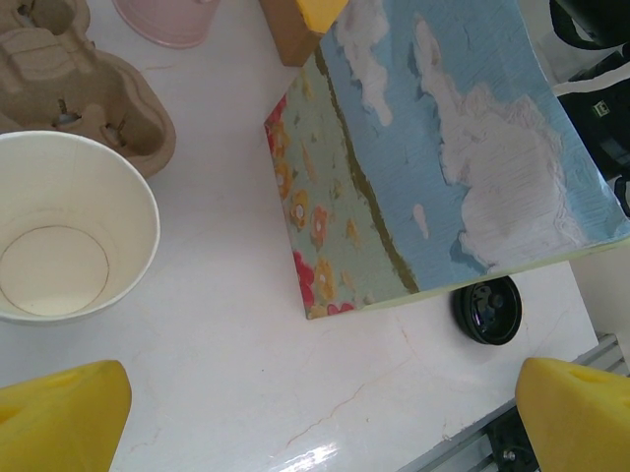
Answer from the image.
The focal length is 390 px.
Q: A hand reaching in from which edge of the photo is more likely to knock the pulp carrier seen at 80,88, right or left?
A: left
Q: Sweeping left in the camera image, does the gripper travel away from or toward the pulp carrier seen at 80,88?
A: toward
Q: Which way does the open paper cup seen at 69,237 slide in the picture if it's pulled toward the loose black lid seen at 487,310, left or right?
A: right
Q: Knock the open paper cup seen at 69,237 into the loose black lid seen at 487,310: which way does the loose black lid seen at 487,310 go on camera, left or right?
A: right
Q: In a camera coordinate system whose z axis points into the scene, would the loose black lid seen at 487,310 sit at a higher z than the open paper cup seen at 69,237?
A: yes
